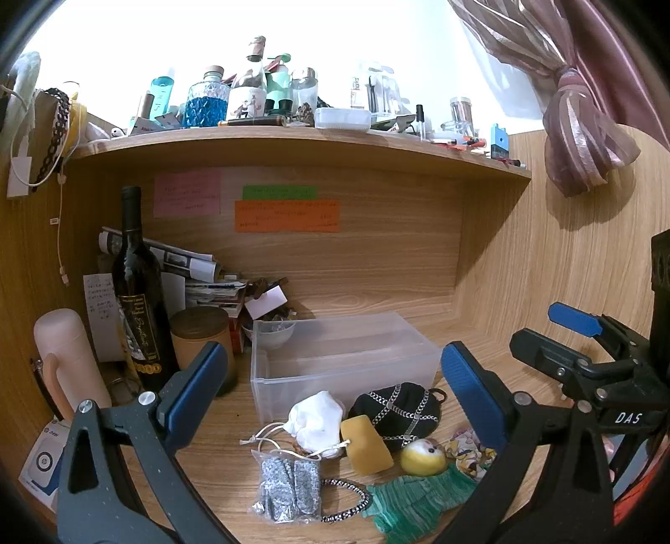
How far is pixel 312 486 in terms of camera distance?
170 millimetres

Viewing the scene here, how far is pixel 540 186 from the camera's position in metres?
0.34

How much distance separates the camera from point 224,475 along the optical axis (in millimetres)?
186

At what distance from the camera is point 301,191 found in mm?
479

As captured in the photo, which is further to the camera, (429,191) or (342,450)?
(429,191)

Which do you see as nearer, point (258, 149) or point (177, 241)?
point (258, 149)

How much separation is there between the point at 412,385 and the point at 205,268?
0.33 meters

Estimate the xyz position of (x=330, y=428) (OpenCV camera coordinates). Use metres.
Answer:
(-0.004, 0.153, 0.215)

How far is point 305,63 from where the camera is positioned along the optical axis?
15.79 inches

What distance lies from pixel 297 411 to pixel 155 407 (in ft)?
0.69

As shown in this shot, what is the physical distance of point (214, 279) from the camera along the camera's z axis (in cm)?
37.2

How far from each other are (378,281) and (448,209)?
248mm

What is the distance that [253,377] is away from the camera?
258 millimetres

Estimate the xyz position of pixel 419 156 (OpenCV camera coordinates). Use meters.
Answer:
(0.120, -0.161, 0.324)

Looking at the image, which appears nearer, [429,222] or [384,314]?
[384,314]

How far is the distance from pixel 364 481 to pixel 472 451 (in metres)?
0.12

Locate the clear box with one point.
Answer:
(343, 356)

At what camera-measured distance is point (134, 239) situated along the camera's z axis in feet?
0.79
